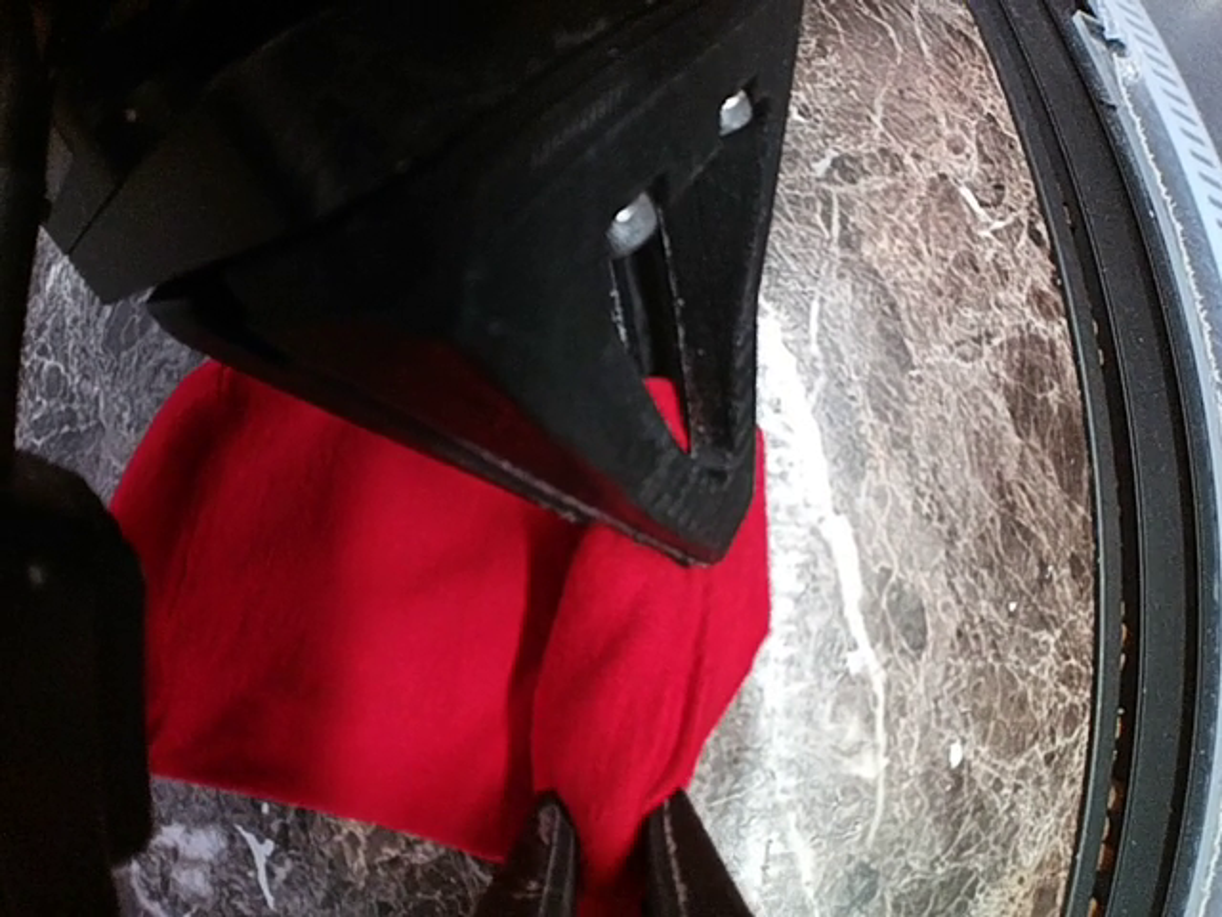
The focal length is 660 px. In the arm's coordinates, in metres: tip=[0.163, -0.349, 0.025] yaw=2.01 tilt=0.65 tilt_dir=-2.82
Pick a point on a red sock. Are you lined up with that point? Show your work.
Red sock: pixel (382, 612)
Where the gripper would land if lowered straight down: (609, 803)
Gap right in the image: about -0.037 m
Gap up in the image: about 0.030 m
Image right, in the arm's axes = (cos(yaw), sin(yaw)) = (cos(2.01), sin(2.01)) = (-0.425, 0.905)
Image up, in the arm's axes = (-sin(yaw), cos(yaw)) = (-0.905, -0.425)
Move = gap right * image right + gap up * image up = -0.037 * (-0.425, 0.905) + 0.030 * (-0.905, -0.425) = (-0.011, -0.046) m
New position = tip + move = (0.163, -0.349) + (-0.011, -0.046) = (0.152, -0.395) m
Distance to move = sqrt((-0.011)^2 + (-0.046)^2) = 0.047 m
Lined up (within 0.02 m)? 0.047 >= 0.02, so no
